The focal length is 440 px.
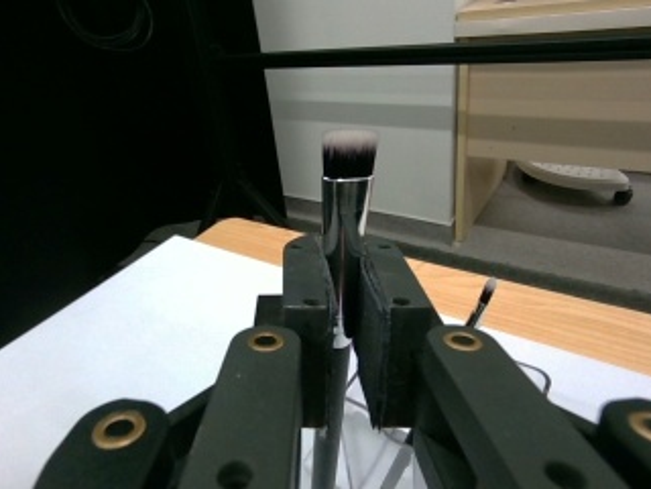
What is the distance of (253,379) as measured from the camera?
61 millimetres

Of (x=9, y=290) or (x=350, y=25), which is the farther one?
(x=350, y=25)

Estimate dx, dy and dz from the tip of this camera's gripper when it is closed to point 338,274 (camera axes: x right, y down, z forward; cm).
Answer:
(0.1, -0.2, -1.4)

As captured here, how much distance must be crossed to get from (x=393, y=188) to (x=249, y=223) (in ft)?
3.300

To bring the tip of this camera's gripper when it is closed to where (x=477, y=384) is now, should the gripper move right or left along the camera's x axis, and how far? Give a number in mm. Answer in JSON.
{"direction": "right", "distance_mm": 19}

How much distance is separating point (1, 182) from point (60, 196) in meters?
0.152

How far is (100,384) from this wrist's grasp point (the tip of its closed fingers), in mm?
347

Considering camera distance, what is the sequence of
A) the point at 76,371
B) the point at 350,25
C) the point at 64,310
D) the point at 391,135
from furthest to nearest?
the point at 391,135, the point at 350,25, the point at 64,310, the point at 76,371

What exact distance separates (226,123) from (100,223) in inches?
19.92

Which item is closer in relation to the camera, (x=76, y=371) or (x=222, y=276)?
(x=76, y=371)

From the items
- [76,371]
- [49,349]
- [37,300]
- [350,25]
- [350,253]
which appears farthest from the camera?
[350,25]

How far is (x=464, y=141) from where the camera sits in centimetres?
137.1

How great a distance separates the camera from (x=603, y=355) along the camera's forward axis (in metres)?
0.370

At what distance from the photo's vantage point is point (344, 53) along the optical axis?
42.34 inches

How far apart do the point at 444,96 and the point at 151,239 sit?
104.0 cm

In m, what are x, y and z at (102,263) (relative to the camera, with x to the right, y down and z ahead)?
(-0.702, 0.061, 1.345)

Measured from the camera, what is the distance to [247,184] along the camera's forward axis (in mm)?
1534

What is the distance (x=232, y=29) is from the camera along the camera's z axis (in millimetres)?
1268

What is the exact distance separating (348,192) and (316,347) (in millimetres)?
33

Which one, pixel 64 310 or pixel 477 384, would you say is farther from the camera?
pixel 64 310

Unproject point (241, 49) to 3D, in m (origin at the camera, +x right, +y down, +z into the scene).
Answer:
(-0.251, -0.577, 1.294)

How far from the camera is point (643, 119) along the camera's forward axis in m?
1.139

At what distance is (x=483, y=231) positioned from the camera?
5.259 feet

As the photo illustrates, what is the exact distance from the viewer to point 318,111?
1556 mm

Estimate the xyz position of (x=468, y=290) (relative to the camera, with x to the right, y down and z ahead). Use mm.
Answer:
(144, 46, 455)

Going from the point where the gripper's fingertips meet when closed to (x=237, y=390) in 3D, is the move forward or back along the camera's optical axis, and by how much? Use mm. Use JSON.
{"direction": "back", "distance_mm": 54}

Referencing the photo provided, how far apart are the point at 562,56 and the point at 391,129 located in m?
0.626
